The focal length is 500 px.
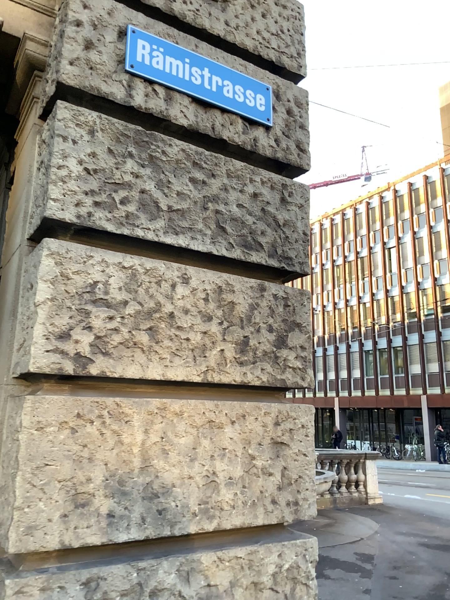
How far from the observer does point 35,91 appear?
6.81ft

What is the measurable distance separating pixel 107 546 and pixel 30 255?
104cm

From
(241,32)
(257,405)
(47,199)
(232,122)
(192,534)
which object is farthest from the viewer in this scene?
(241,32)

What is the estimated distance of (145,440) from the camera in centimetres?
167

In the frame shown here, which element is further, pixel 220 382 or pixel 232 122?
pixel 232 122

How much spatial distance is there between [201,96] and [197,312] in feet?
2.98

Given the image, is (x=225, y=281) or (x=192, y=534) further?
(x=225, y=281)

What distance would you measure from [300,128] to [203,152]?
1.79ft

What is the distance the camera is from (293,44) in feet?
7.95

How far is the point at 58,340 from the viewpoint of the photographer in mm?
1577

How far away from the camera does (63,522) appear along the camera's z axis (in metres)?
1.47

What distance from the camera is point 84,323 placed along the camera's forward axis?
5.36 ft

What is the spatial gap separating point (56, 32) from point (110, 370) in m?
1.27

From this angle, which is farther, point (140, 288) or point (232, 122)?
point (232, 122)

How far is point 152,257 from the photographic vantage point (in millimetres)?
1861

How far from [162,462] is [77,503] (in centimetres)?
30

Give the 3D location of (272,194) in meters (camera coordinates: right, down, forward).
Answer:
(0.21, -0.44, 2.18)

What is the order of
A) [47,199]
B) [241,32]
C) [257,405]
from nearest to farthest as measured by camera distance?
[47,199], [257,405], [241,32]

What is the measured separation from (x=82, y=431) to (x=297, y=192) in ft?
4.57

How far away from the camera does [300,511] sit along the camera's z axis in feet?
6.37

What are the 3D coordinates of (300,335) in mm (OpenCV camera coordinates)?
(322, 176, 2104)

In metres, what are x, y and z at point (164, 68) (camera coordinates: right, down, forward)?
(-0.24, -0.90, 1.99)

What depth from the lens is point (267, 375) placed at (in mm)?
1986
